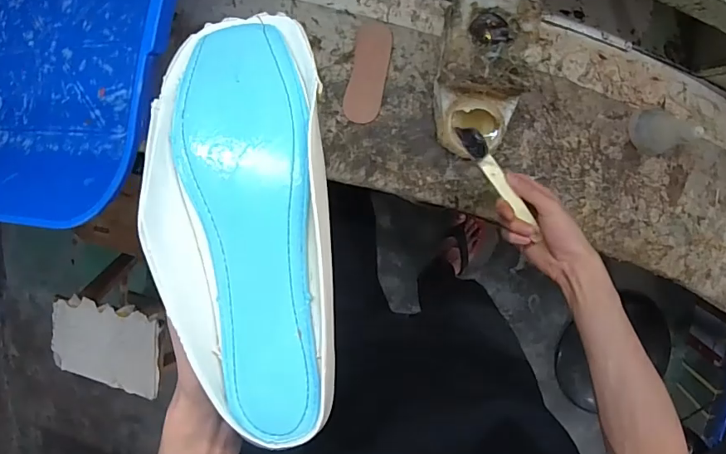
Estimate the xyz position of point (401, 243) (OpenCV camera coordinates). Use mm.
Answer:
(105, 45, 1393)

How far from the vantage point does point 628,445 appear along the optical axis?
399mm

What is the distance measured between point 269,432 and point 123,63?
25.64 inches

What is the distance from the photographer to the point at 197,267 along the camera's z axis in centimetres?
27.2

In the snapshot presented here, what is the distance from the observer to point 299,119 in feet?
0.88

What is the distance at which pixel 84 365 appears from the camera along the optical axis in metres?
1.09

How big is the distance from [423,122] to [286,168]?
452mm

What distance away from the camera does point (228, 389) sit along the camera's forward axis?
266 millimetres

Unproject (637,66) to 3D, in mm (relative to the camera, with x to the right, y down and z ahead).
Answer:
(385, -247, 636)

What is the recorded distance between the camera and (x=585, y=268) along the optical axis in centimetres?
51.4

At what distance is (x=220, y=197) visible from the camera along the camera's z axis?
26.1 cm

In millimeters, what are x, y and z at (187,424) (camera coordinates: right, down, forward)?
(-114, 122, 296)

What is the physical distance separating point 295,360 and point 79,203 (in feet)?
1.58

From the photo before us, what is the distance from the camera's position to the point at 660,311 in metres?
1.38

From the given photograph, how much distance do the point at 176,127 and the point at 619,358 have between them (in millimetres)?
438

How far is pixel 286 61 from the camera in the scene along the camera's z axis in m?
0.28
